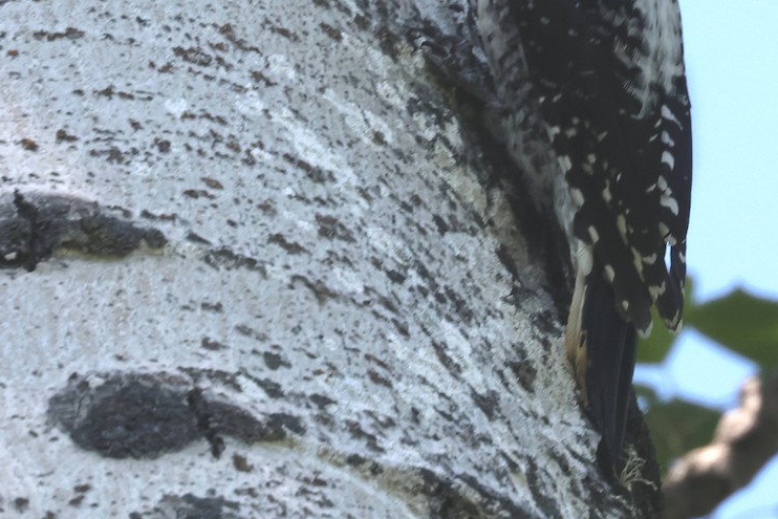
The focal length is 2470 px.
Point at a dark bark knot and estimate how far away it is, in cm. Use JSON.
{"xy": [151, 416], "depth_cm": 55.4}
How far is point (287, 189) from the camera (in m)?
0.616
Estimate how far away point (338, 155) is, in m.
0.639
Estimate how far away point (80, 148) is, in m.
0.594
